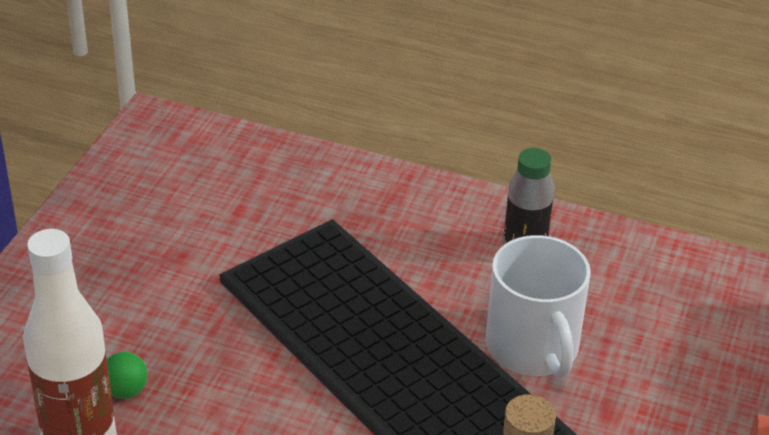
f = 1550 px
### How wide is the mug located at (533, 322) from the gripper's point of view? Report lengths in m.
0.08

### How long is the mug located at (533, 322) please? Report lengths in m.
0.12

